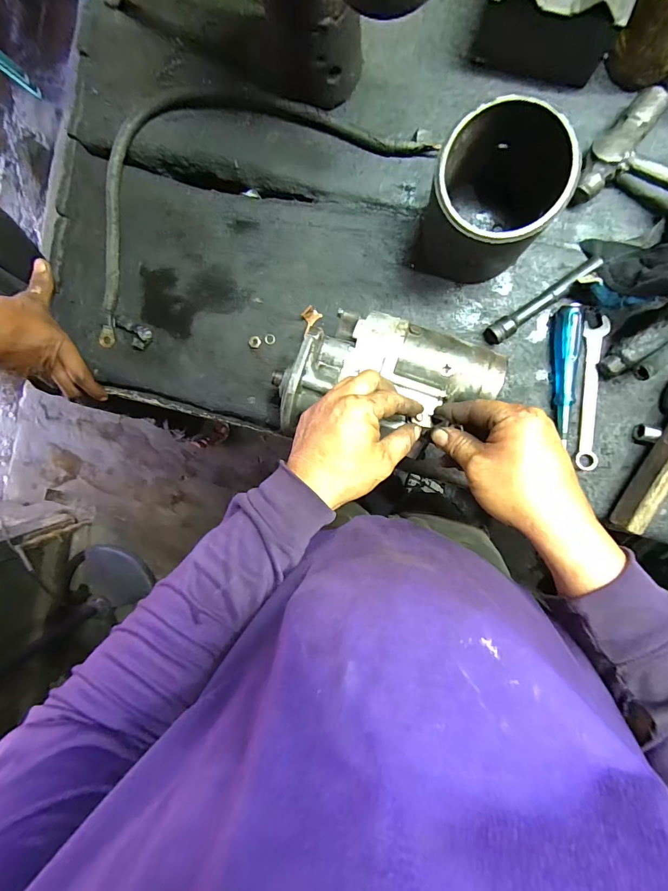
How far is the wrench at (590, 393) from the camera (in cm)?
42.3
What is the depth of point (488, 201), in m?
0.316
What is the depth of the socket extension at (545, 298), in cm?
41.7
